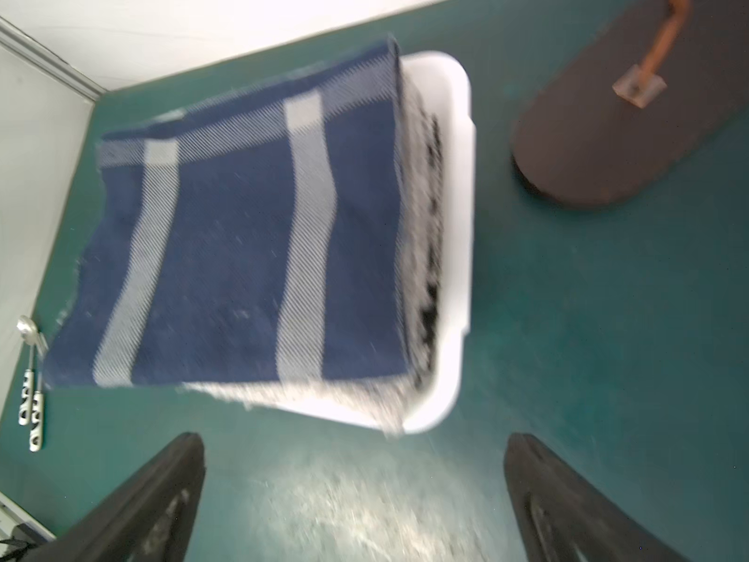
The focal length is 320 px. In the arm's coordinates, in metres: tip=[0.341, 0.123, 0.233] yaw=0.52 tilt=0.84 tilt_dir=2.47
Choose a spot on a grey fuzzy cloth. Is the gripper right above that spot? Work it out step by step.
Grey fuzzy cloth: at (381, 396)
Spot straight below the gripper: (422, 419)
Error right in the image: about -0.022 m
Error up in the image: about 0.014 m
Image right, in the arm's axes = (cos(yaw), sin(yaw)) = (cos(0.52), sin(0.52)) = (0.868, 0.497)
Image up, in the arm's axes = (-sin(yaw), cos(yaw)) = (-0.497, 0.868)
Move = error right * image right + error up * image up = -0.022 * (0.868, 0.497) + 0.014 * (-0.497, 0.868) = (-0.026, 0.001) m
Target = tip + move = (0.341, 0.123) + (-0.026, 0.001) = (0.315, 0.124) m
Distance to move = sqrt((-0.026)^2 + 0.001^2) = 0.026 m
Lined up (within 0.02 m)? 0.026 >= 0.02, so no
